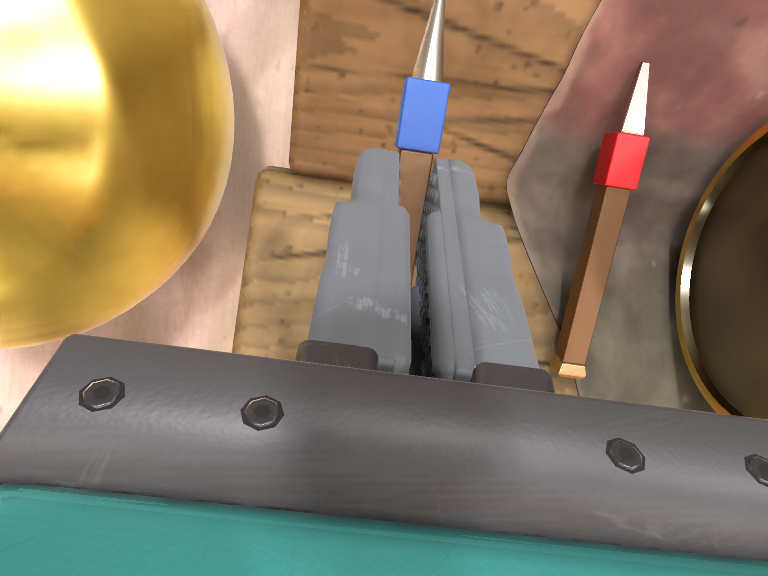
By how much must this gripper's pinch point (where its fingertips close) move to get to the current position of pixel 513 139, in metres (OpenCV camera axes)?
(0.043, -0.032, 0.057)

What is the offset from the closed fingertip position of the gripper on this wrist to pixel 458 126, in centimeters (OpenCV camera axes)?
(2.2, -3.7, 5.4)

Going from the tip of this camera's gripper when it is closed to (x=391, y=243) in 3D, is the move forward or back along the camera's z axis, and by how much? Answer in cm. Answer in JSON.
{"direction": "back", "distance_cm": 4.2}

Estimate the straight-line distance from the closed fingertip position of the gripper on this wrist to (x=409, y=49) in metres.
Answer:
0.067

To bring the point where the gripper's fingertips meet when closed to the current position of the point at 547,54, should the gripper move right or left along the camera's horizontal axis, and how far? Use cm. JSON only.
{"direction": "right", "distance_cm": 4.9}

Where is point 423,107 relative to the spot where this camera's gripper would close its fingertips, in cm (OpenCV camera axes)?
(0.4, -2.2, -1.0)

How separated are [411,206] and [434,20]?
0.156 feet

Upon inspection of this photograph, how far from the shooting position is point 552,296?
22.2 cm

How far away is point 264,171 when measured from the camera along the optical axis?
0.227 meters

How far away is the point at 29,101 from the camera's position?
0.274 m

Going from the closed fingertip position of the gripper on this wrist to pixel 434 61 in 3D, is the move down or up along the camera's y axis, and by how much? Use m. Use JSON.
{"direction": "up", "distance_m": 0.034}

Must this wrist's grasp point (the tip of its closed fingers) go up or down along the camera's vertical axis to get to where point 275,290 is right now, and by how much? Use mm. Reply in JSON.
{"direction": "down", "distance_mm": 26}

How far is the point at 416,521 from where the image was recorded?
5.5 centimetres

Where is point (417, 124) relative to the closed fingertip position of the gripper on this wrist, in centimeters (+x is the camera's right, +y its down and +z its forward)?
(0.2, -1.8, -0.9)

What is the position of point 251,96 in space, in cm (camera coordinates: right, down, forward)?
(-12.1, -17.6, 49.7)

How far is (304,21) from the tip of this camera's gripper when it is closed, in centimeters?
7.9

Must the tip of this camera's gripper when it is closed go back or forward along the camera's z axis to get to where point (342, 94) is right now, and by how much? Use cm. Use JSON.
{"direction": "forward", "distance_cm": 4.8}

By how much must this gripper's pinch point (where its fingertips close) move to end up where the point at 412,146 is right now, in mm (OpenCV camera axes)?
(1, -13, -8)
